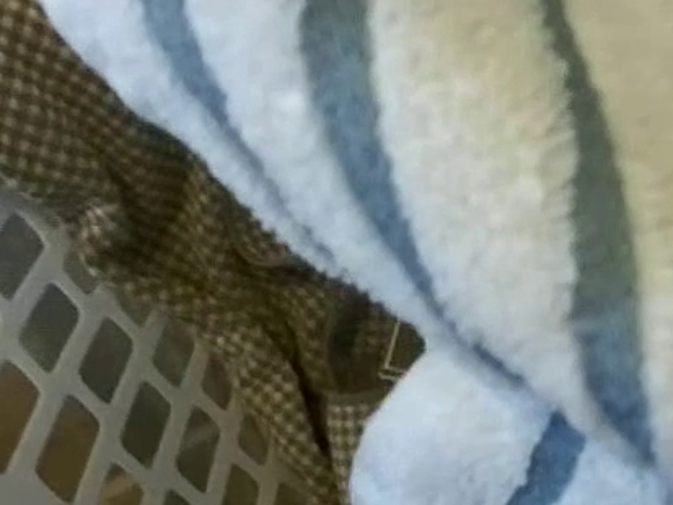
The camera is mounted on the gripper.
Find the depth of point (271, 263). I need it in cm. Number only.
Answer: 65.1
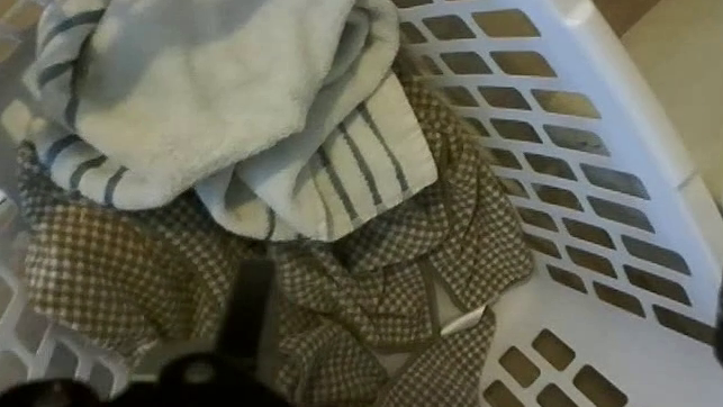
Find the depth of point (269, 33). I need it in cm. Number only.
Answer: 55.3
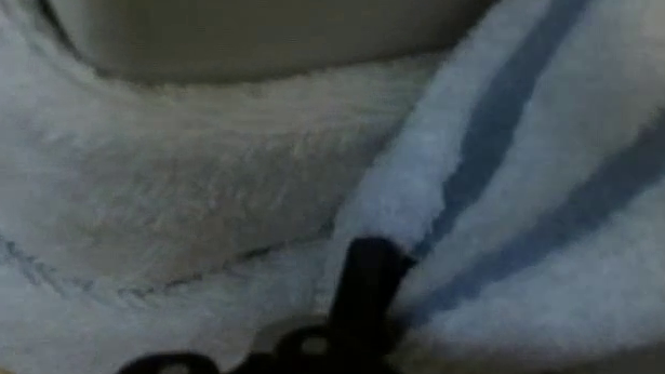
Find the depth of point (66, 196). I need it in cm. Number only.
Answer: 12.2
